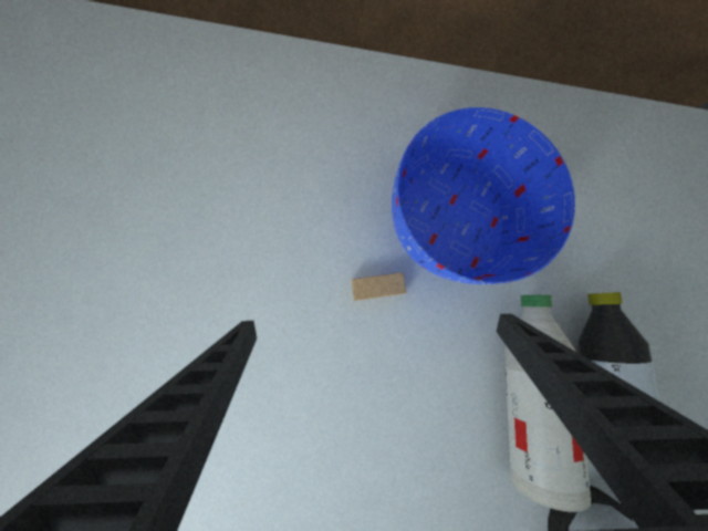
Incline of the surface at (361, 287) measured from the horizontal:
0°
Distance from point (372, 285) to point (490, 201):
19.3 cm
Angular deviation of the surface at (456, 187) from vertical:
90°
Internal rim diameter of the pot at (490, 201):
17.5 cm
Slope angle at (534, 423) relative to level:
49°
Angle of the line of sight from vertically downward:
9°
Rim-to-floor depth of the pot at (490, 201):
9.1 cm
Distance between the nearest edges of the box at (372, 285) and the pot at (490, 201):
1.8 cm
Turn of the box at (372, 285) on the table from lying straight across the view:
8°
